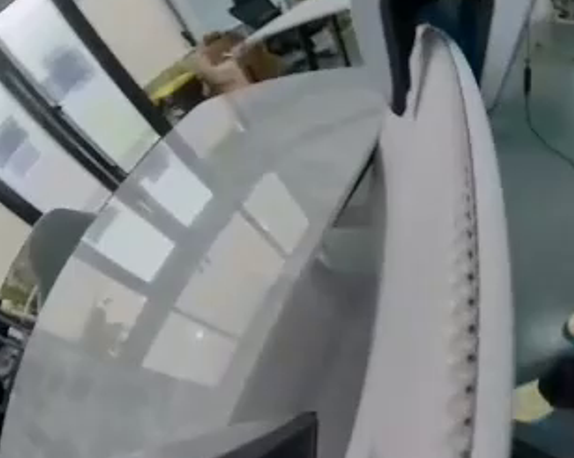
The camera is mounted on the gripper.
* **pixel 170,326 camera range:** 31.1 cm
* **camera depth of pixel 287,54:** 302.1 cm
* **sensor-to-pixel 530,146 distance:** 101.4 cm
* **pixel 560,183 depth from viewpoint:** 82.5 cm
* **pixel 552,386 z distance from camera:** 41.5 cm
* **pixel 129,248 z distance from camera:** 49.9 cm
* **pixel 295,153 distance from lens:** 39.2 cm
